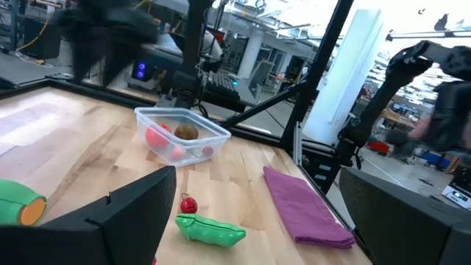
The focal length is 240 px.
Suppose the red ball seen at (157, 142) gets bumped rightward in the photo. Does that move it toward the centre?
A) no B) yes
B
Comparing closeness to the camera, which of these claims is accurate: the green pod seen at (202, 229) is nearer or the red ball is nearer?
A) the green pod is nearer B) the red ball is nearer
A
On which side of the green pod, right or left as the camera sees it, should a brace go so it doesn't tip when the gripper pulls it sideways?
A) right B) left
A
